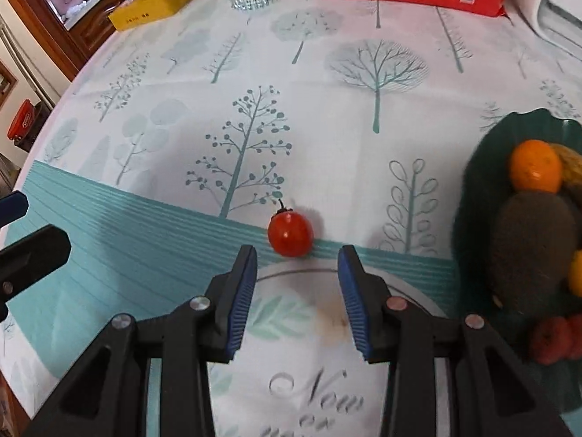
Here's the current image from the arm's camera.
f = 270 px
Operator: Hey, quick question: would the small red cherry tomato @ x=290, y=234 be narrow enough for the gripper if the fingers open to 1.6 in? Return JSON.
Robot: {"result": true}
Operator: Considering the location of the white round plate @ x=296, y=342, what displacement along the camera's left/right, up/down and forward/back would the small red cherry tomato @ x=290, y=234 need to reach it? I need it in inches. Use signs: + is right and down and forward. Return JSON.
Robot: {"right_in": 0.1, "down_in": 2.6, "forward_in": -0.4}
